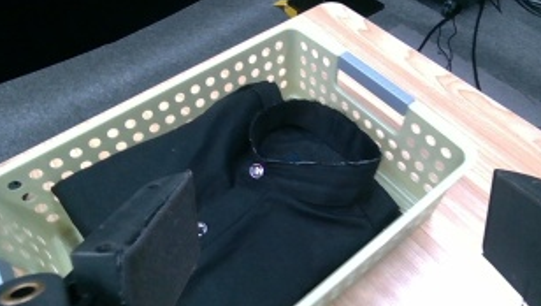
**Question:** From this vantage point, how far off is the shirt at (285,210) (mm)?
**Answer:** Around 281 mm

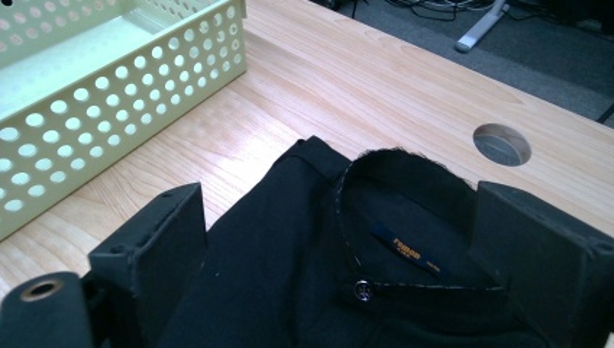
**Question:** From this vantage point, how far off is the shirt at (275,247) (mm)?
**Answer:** Around 191 mm

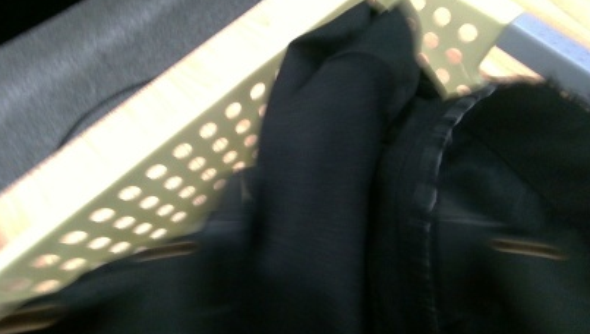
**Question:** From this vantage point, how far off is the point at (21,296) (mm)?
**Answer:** Around 140 mm

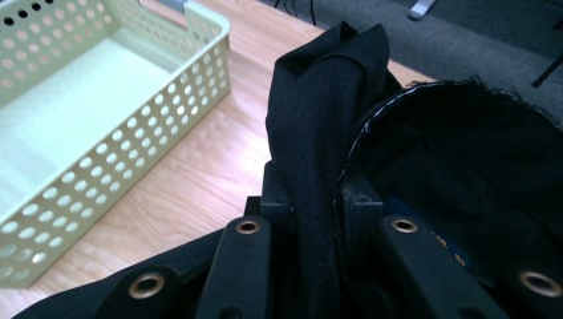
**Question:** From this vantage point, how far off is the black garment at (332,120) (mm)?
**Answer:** Around 85 mm

